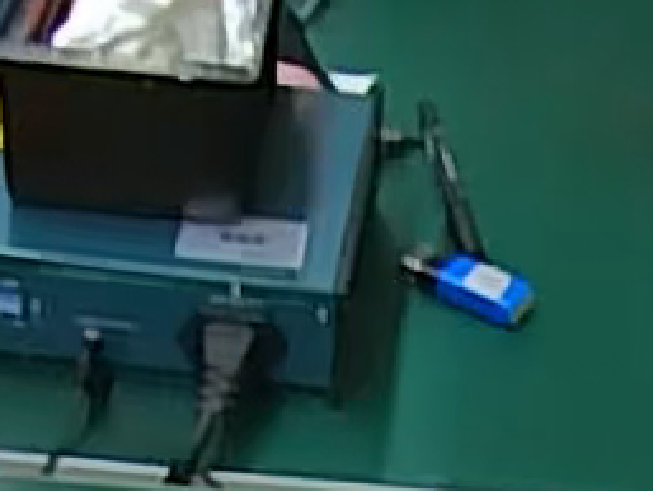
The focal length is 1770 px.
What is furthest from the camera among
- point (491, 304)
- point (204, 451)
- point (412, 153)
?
point (412, 153)

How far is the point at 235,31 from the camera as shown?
2.185ft

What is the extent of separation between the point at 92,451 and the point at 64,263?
0.076m

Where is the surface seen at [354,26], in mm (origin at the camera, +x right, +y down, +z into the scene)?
(15, -118, 961)

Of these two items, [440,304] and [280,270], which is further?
[440,304]

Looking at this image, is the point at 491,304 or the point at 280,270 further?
the point at 491,304

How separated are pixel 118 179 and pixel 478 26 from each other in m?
0.350

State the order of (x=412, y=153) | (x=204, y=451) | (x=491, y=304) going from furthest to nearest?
(x=412, y=153)
(x=491, y=304)
(x=204, y=451)

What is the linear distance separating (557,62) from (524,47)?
0.077ft

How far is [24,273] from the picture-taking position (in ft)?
2.340

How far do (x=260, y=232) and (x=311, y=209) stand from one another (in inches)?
1.00

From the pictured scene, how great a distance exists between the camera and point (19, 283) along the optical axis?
2.337 feet

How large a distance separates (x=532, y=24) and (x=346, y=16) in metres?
0.118

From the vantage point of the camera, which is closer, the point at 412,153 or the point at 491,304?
the point at 491,304

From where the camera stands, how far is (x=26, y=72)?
686 mm

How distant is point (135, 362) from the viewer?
2.315 feet

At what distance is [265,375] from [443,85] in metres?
0.293

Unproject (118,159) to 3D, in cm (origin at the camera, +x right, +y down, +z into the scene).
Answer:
(-8.2, -3.4, 70.6)

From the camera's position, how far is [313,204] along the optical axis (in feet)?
2.371

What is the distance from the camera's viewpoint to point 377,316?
748 millimetres

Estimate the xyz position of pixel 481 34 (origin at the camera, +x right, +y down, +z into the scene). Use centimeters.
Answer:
(8.7, -11.9, 99.7)

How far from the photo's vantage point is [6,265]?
2.341 feet

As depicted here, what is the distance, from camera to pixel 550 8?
1.032m
